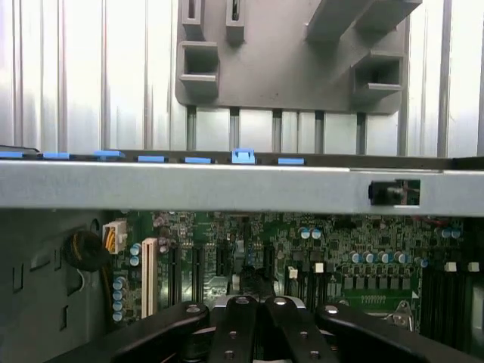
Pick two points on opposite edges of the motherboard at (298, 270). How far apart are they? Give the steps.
Physical span ≈ 27.4 cm
Edges: (113, 267), (422, 273)
Apparent span = √((422 − 113)² + (273 − 267)²) = 309 px
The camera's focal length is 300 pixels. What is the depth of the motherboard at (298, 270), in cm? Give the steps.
Distance = focal length × physical span / apparent span = 300 × 27.4 / 309 = 26.6 cm
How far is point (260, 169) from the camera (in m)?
0.108
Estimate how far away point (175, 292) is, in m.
0.260
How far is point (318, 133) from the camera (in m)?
0.281
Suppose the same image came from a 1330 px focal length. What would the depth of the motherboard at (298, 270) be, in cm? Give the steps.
Distance = focal length × physical span / apparent span = 1330 × 27.4 / 309 = 117.9 cm
